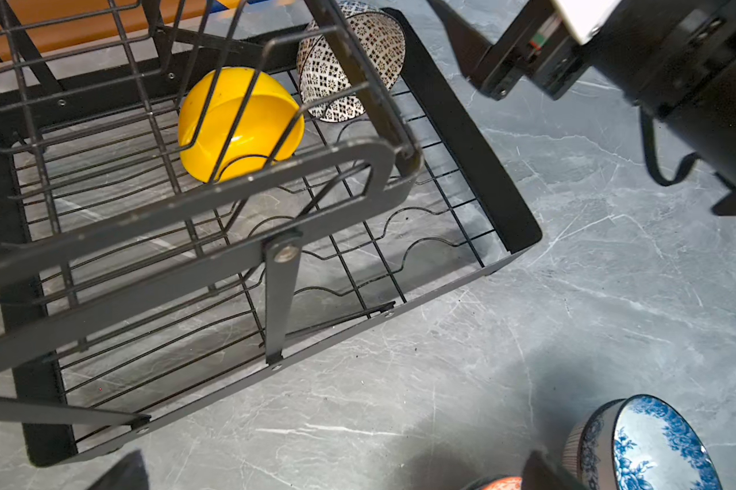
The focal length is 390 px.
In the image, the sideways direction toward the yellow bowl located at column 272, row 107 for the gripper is left.
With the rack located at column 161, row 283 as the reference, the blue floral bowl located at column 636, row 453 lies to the right in the picture.
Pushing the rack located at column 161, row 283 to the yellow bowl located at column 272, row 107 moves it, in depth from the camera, farther
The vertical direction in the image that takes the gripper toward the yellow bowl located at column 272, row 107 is up.
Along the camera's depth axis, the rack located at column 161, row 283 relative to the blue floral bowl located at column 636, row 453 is closer.
